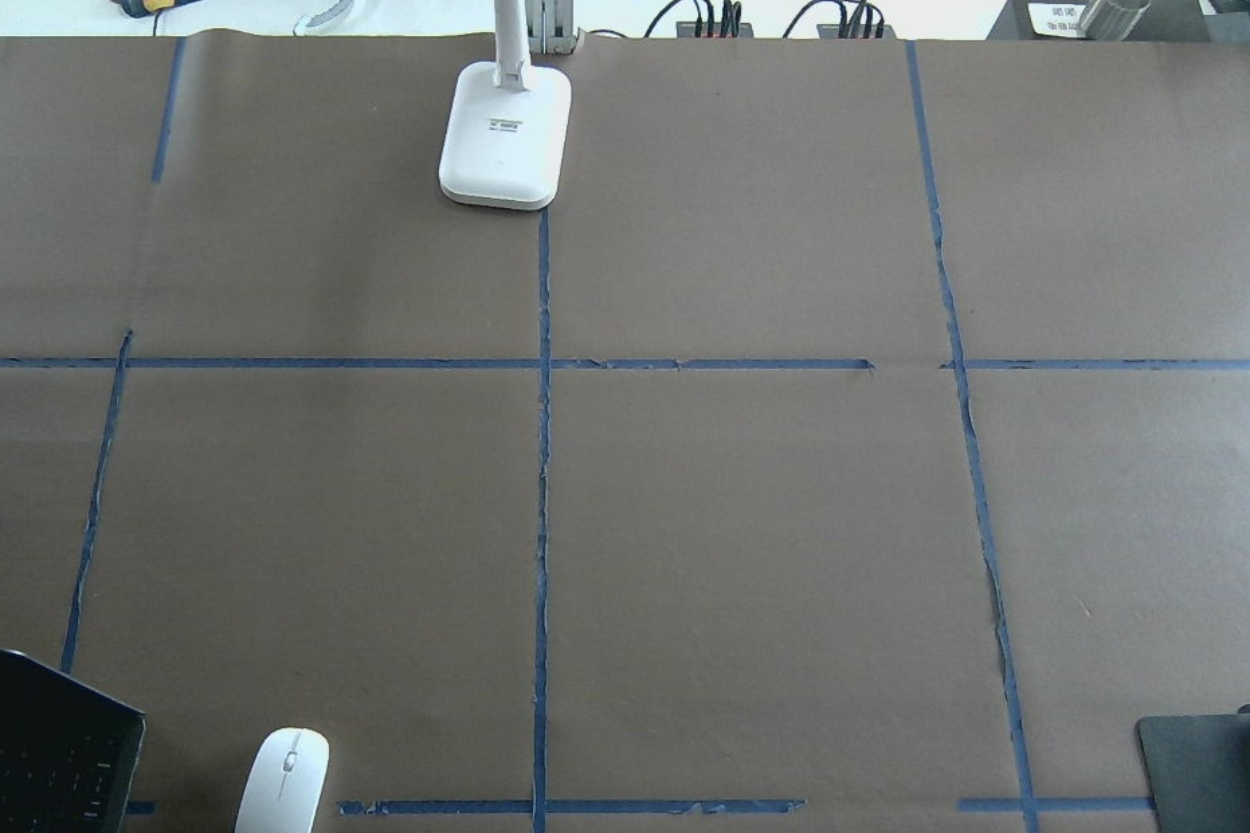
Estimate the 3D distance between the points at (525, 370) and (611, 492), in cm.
14.6
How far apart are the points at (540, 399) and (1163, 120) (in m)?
0.745
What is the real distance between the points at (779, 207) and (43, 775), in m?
0.854
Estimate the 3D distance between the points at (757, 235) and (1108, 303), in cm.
35.0
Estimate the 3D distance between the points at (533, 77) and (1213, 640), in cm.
83.2
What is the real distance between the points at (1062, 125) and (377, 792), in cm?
96.0
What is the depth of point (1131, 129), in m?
1.002
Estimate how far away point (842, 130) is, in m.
0.997
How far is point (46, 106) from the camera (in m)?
0.999
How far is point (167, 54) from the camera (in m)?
1.027
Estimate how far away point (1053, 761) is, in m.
0.774
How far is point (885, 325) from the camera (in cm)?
91.8
